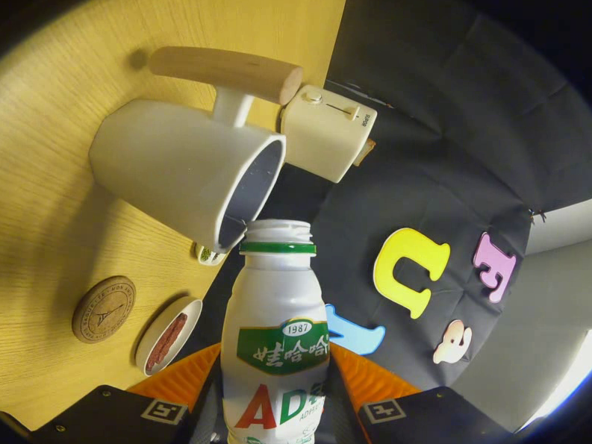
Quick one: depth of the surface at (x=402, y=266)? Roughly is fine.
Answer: ~77 cm
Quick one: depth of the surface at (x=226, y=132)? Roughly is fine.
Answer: ~10 cm
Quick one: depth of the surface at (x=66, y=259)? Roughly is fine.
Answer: ~10 cm
